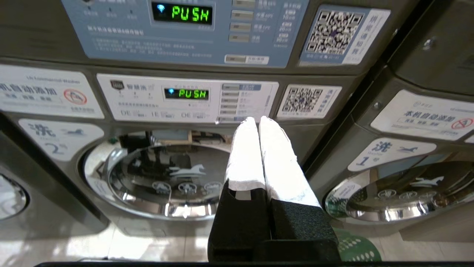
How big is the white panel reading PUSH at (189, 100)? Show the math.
Real size ~ 27.5 cm
Edges: (105, 97), (271, 104)
Size in the image = sqrt((271 - 105)**2 + (104 - 97)**2) = 166 px
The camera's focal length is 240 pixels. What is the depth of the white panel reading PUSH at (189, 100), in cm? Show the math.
Distance = focal length * real size / size in the image = 240 * 27.5 / 166 = 39.8 cm
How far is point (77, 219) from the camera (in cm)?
94.4
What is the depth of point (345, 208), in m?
0.866
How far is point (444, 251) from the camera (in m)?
1.318
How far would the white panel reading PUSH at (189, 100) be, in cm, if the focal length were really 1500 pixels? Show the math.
Distance = focal length * real size / size in the image = 1500 * 27.5 / 166 = 248.5 cm
